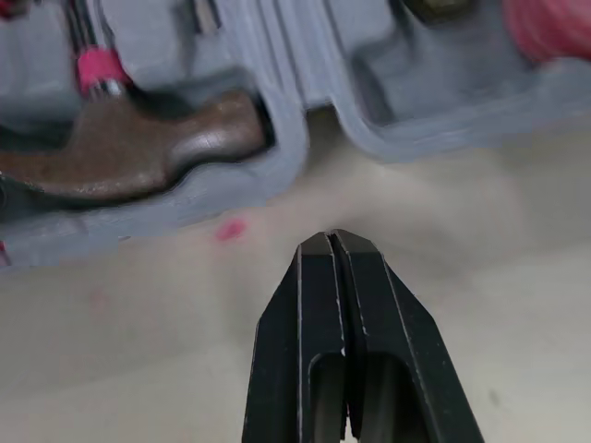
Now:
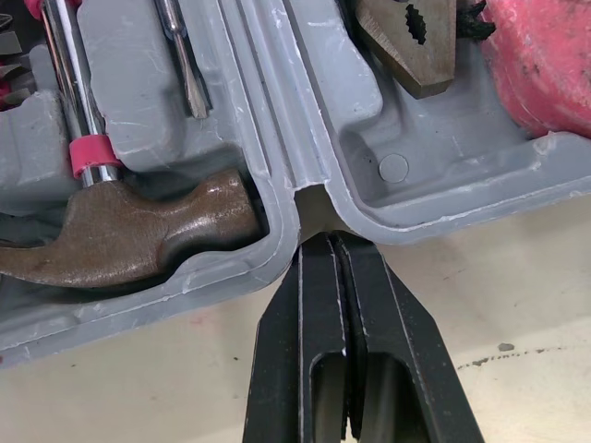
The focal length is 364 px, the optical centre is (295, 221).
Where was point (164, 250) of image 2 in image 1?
[171, 161]
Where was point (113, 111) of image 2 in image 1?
[122, 24]
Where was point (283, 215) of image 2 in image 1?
[291, 128]
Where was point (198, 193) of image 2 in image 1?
[205, 108]
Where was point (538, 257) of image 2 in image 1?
[536, 191]
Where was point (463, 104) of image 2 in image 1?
[471, 34]
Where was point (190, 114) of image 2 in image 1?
[199, 31]
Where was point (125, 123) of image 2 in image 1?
[133, 36]
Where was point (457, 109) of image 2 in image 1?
[466, 39]
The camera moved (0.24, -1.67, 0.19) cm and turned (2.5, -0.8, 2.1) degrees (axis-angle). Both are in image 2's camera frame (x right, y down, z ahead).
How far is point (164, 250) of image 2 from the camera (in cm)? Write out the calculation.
Same point in image 1: (171, 161)
Lens distortion: small
Without the rotation = (171, 161) rotated by (-2.5, 0.8, -2.1) degrees = (176, 182)
Shift in y = 182 - 250 = -68 px
Pixels from centre = 182 - 221 = -39 px
Depth = (focal length * move down - pixels from centre * move ahead) / shift = (364 * (-1.67) - (-39) * 0.19) / (-68) = (-607.88 - (-7.41)) / (-68) = -600.47 / (-68) = 8.8 cm
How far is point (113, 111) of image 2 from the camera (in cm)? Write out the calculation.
Same point in image 1: (122, 24)
Lens distortion: small
Without the rotation = (122, 24) rotated by (-2.5, 0.8, -2.1) degrees = (125, 51)
Shift in y = 51 - 111 = -60 px
Pixels from centre = 51 - 221 = -170 px
Depth = (focal length * move down - pixels from centre * move ahead) / shift = (364 * (-1.67) - (-170) * 0.19) / (-60) = (-607.88 - (-32.3)) / (-60) = -575.58 / (-60) = 9.6 cm
